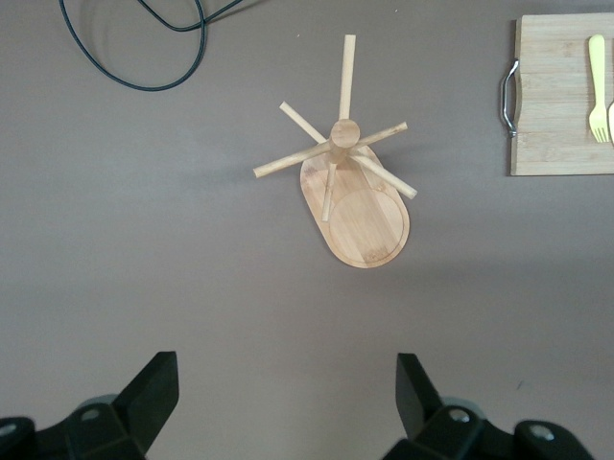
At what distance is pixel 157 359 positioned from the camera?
0.142 metres

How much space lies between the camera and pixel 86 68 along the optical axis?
22.80 inches

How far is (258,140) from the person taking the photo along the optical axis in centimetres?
59.2

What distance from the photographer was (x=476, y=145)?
0.591 meters

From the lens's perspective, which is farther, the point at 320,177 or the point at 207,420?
the point at 207,420

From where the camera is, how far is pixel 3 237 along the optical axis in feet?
1.994

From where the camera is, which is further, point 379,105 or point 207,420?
point 207,420

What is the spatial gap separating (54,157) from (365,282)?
543 mm

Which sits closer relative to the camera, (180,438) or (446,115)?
(446,115)

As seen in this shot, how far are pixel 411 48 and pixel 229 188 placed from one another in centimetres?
36.0

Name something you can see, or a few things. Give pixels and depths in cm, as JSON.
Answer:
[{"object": "rack", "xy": [360, 207], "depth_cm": 59.2}]

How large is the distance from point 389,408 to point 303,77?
57.2cm

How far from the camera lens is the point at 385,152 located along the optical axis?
0.593 meters

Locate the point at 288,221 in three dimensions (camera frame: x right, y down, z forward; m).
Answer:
(-0.035, -0.020, 0.606)

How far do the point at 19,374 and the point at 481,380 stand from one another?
0.793 metres

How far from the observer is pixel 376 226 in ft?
1.954

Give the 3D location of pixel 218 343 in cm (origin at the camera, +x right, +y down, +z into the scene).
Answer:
(-15.5, 18.6, 62.9)

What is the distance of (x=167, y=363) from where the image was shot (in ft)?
0.460
